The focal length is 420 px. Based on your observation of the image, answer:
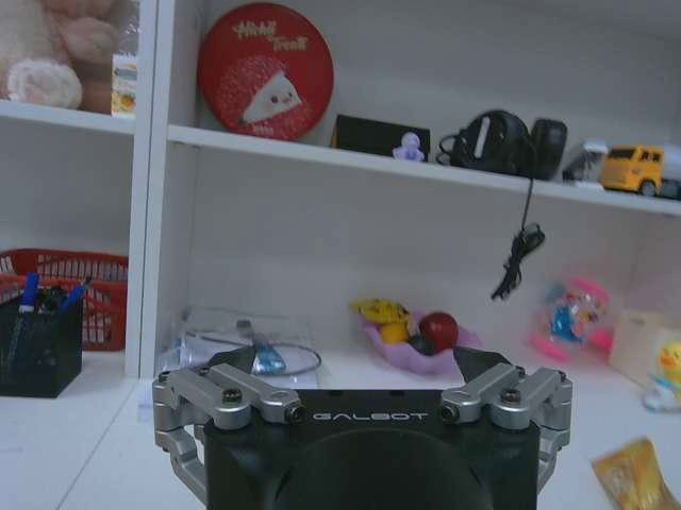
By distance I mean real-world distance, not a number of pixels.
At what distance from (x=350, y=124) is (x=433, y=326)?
38.8cm

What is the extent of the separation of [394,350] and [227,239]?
370mm

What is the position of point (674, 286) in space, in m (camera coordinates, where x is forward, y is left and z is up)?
(0.843, -0.694, -0.060)

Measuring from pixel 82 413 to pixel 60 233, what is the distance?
1.296 ft

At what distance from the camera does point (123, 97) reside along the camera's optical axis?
535mm

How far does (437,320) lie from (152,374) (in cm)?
48.6

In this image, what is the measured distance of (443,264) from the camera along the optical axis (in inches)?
34.11

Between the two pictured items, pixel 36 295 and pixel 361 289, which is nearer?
pixel 36 295

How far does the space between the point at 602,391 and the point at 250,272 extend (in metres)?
0.68

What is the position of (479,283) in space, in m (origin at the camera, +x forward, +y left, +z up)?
(0.888, -0.308, -0.056)

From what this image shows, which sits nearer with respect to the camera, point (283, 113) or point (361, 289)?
point (283, 113)

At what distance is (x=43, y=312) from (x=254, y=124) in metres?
0.40

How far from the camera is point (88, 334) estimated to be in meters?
0.62

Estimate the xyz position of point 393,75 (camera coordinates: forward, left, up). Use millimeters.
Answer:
(766, -107, 335)

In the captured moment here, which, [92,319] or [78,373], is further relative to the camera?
[92,319]

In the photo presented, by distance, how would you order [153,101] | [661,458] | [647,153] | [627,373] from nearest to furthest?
[153,101] < [661,458] < [647,153] < [627,373]

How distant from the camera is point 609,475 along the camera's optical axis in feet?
1.56

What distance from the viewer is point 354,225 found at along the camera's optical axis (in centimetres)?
82.0

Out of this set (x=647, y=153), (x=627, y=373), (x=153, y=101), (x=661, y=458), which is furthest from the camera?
(x=627, y=373)

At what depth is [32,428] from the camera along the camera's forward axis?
44.6cm

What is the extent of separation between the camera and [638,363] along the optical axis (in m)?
0.79

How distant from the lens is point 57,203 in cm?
72.7

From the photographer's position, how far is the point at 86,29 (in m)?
0.59
